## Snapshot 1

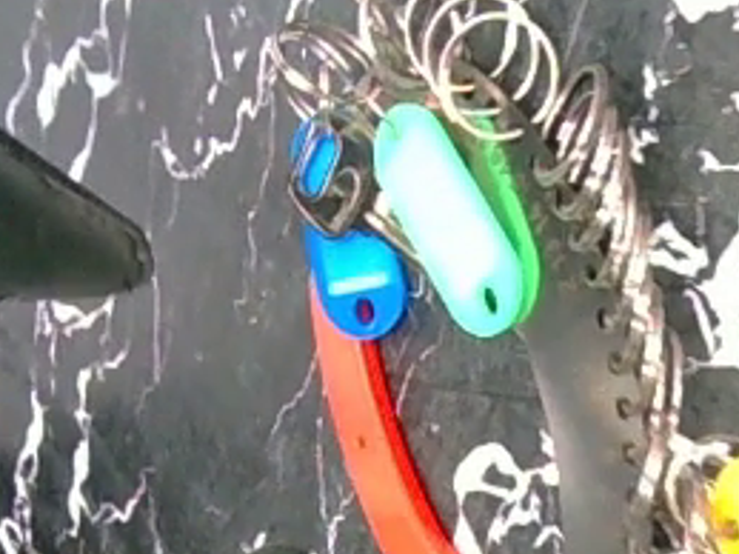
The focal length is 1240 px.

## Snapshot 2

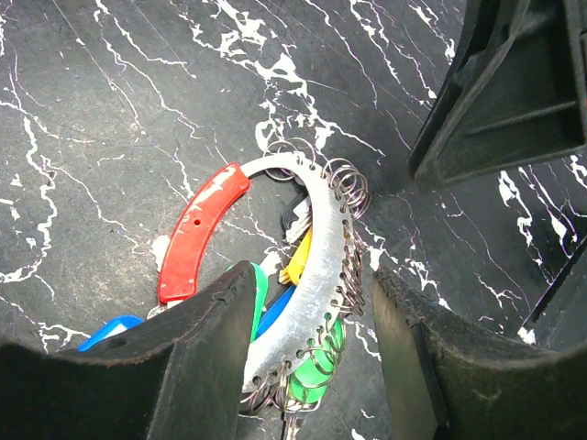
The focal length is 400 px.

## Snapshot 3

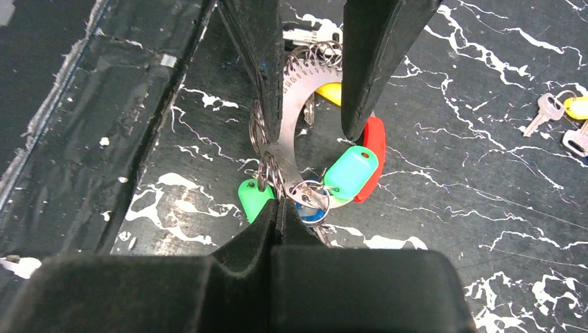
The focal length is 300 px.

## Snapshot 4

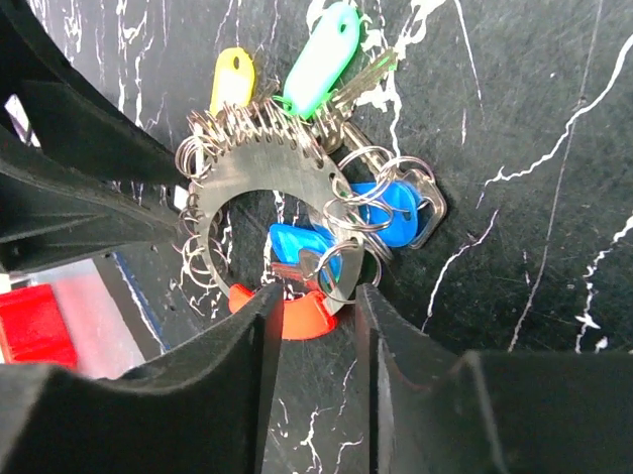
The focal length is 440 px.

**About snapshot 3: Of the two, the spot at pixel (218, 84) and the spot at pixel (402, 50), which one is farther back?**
The spot at pixel (218, 84) is the more distant one.

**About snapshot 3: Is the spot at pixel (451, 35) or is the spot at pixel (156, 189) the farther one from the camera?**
The spot at pixel (451, 35) is more distant.

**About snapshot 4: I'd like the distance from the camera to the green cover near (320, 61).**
6.3 in, roughly.

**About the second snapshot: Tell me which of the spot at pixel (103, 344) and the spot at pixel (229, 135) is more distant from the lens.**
The spot at pixel (229, 135) lies farther out.

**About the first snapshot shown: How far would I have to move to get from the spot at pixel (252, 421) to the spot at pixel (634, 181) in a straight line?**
roughly 5.7 in

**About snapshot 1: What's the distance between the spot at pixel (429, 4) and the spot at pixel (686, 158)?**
Roughly 2.6 in in a straight line.

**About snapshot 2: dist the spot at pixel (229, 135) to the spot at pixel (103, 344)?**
Somewhere around 6.7 in.

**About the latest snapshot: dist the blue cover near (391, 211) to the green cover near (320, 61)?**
About 2.5 in, straight-line.

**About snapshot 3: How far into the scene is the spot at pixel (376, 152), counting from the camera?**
Roughly 7.9 in from the viewpoint.

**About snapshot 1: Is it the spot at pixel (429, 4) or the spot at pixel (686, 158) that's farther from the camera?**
That would be the spot at pixel (429, 4).

